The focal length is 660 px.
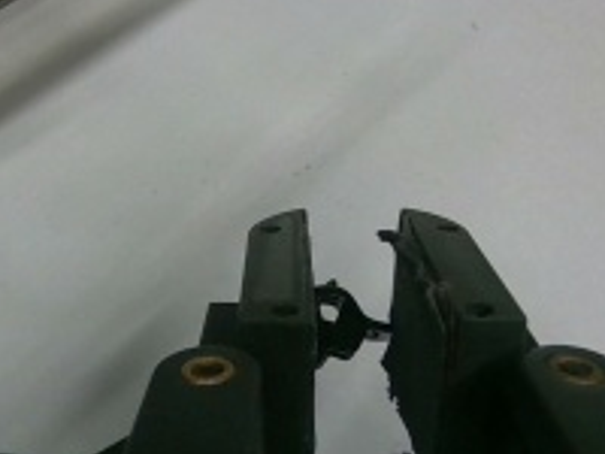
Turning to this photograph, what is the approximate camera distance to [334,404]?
0.138 meters

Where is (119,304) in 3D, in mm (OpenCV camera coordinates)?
(-41, 17, 147)

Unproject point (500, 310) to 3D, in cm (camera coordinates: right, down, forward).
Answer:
(2.3, 1.0, 7.8)

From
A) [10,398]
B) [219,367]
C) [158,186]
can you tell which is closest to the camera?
[219,367]

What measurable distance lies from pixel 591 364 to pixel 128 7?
0.542ft

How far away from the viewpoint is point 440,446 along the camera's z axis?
79 mm

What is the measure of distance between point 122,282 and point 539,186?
0.107 meters

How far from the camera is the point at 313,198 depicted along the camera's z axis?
164 millimetres

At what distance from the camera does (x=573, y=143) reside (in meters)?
0.178

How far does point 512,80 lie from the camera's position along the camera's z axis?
18.8 cm

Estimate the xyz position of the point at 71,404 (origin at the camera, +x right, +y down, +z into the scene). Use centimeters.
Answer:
(-4.8, 3.7, 13.5)

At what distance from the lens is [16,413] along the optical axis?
133 millimetres

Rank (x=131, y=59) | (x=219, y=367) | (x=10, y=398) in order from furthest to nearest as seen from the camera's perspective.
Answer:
(x=131, y=59) → (x=10, y=398) → (x=219, y=367)

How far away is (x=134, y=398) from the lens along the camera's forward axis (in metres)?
0.136

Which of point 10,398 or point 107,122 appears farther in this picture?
point 107,122

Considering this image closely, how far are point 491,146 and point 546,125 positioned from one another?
0.018 m

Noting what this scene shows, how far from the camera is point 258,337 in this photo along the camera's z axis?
0.077 meters

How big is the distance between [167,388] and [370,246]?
0.095 m

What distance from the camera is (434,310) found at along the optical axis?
81 mm

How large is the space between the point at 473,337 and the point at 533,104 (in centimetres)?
12.6

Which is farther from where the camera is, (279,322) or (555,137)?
(555,137)

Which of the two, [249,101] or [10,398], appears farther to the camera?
[249,101]

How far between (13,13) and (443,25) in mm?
125
